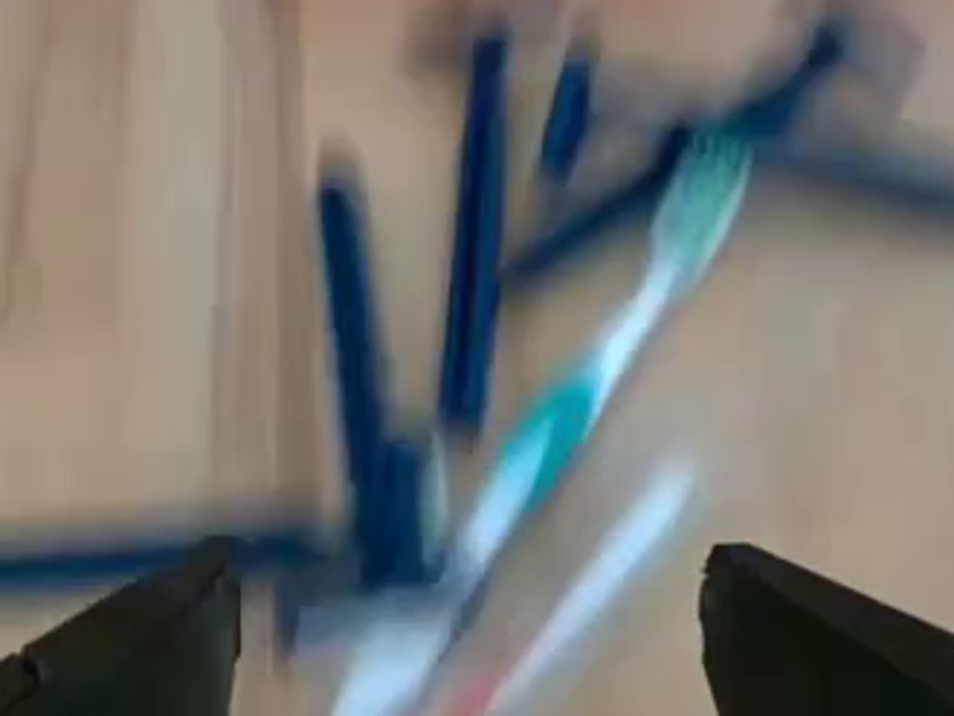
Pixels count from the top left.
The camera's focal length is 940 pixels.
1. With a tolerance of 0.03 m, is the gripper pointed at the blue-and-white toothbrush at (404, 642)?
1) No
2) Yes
1)
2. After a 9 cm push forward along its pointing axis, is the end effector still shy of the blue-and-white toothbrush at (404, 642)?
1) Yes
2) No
2)
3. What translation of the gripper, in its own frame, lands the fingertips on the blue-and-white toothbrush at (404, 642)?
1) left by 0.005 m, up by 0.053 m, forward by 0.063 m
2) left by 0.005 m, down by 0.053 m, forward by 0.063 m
2)
